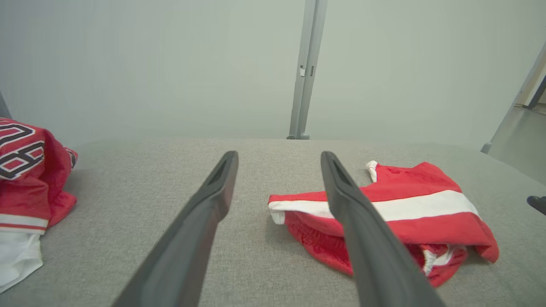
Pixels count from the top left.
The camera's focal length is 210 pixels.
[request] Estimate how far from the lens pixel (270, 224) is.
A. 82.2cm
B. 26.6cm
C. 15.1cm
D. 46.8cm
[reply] B
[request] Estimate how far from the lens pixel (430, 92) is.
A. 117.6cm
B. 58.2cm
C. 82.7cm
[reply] C
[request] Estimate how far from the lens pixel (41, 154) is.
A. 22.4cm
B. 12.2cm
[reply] A
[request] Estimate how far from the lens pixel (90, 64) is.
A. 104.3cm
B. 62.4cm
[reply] B
